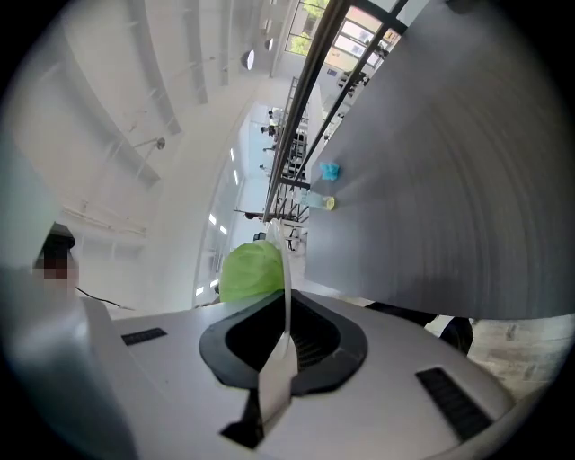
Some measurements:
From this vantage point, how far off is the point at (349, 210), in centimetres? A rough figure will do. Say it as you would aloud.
Forty-five centimetres.
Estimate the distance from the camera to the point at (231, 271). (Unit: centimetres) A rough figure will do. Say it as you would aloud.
Eleven centimetres.
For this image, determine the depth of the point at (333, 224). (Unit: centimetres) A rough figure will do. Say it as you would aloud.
Fifty-four centimetres.
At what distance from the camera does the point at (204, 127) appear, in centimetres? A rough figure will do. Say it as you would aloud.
Two hundred fifty-eight centimetres.
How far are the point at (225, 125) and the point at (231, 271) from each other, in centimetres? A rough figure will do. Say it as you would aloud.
Four hundred sixteen centimetres.
